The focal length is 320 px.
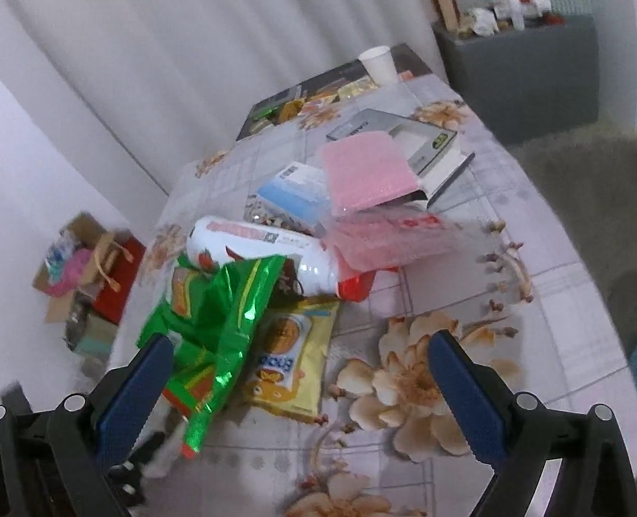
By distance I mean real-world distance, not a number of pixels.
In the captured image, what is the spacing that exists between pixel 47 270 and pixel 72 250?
21.8 centimetres

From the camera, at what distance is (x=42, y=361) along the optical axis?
993mm

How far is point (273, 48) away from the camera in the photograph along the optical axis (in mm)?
839

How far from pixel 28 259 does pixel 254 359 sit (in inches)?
60.48

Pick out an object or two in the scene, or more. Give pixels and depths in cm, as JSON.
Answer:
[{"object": "floral table", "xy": [550, 323], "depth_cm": 15.6}]

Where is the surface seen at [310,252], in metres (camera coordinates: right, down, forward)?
(-0.006, -0.005, 0.244)

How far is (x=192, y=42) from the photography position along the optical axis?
0.81 metres

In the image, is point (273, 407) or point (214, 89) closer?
point (273, 407)

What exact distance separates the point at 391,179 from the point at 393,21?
32.32 inches

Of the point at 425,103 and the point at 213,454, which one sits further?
the point at 425,103

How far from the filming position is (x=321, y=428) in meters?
0.19

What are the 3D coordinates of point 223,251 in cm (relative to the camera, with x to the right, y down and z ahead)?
(-8.5, -0.7, 27.3)

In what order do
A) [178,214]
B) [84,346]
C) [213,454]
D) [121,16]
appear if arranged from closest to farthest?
[213,454] < [178,214] < [121,16] < [84,346]

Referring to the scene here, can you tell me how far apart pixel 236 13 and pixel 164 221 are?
0.74 metres

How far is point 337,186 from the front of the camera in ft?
0.92

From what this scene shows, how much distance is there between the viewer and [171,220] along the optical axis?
19.98 inches

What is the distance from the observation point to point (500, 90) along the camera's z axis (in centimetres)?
72.6

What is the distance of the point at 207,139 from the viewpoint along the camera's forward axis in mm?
1087
